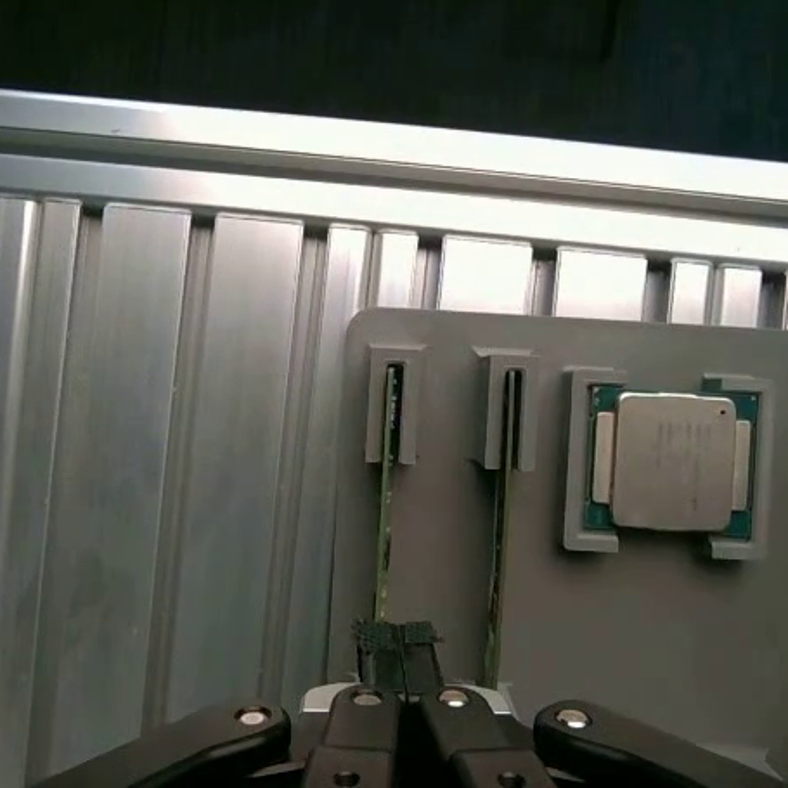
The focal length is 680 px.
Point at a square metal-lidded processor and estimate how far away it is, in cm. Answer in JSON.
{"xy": [672, 437], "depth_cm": 21.3}
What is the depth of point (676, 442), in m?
0.21
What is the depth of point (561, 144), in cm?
23.6
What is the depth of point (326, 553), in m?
0.23
